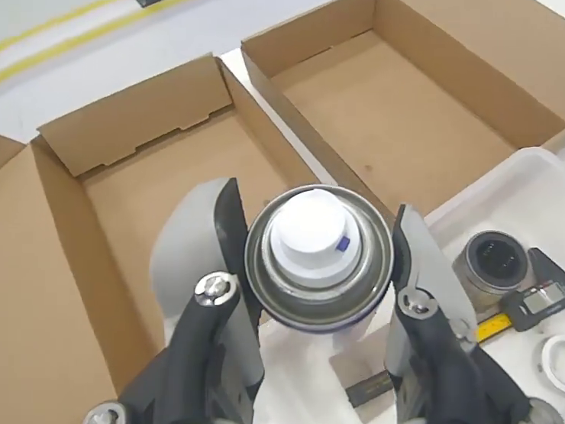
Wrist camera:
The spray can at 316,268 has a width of 5 centimetres.
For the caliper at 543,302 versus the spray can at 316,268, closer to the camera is the spray can.
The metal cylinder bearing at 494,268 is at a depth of 30 centimetres.
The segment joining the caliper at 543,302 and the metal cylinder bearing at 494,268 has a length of 7 centimetres.
